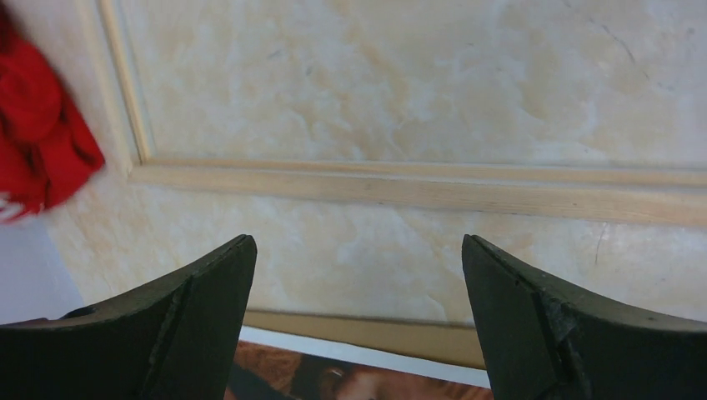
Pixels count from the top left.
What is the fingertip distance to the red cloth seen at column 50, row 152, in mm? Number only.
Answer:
318
